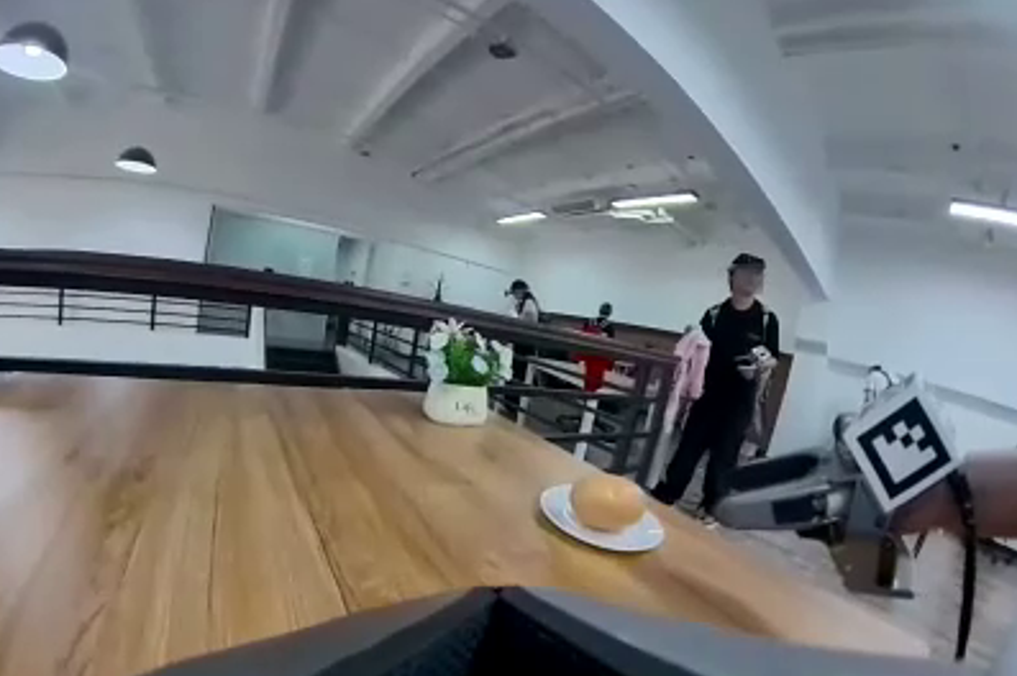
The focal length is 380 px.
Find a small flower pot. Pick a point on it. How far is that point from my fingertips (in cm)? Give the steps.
Where the fingertips would meet: at (507, 564), depth ≈ 11.0 cm
Small flower pot: at (454, 405), depth ≈ 72.1 cm
Forward = object depth - fingertip depth = 72.1 - 11.0 = 61.1 cm
Right of the fingertips ≈ -5.6 cm
Down from the fingertips ≈ -1.8 cm
Distance = √(forward² + right² + down²) = √(61.1² + (-5.6)² + (-1.8)²) = 61.4 cm
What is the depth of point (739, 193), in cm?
201.6
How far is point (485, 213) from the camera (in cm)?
584.2
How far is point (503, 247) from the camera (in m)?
5.803
